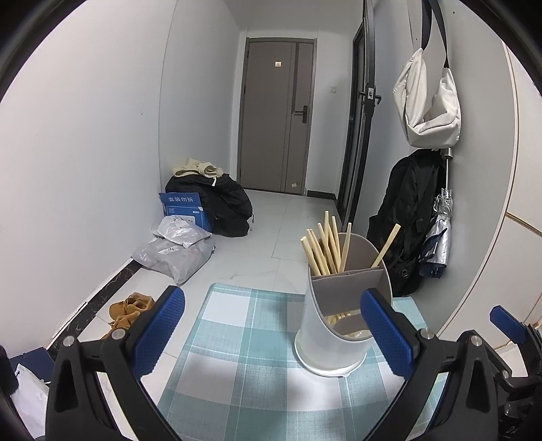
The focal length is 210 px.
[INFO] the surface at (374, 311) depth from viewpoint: 87mm.
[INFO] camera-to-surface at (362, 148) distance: 856mm.
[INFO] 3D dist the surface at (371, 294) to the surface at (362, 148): 947mm.
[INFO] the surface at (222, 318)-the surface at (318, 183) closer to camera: The surface at (222, 318).
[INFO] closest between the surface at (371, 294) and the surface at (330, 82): The surface at (371, 294).
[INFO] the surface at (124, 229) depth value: 901mm.
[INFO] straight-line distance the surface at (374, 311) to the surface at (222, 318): 299mm.
